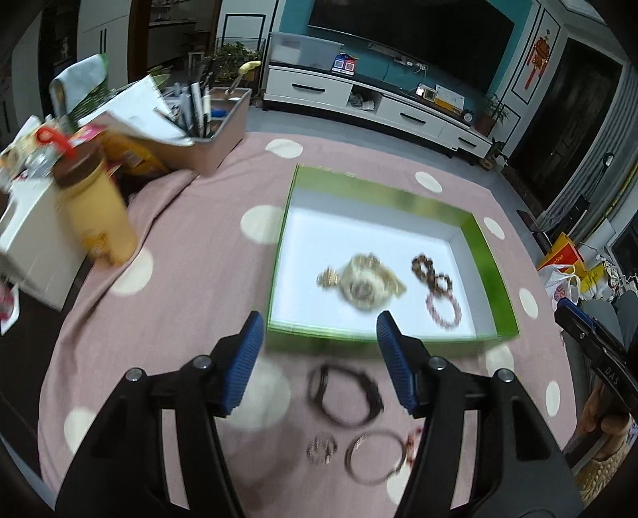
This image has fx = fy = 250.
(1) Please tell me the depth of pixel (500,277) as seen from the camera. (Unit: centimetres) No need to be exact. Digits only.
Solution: 25
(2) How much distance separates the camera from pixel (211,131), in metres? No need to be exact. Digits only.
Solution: 0.32
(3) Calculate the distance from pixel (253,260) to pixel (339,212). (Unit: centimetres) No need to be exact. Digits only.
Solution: 14
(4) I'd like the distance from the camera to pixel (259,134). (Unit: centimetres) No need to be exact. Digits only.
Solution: 46
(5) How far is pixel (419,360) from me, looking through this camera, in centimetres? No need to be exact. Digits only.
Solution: 8
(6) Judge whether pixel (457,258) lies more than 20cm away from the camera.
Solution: yes
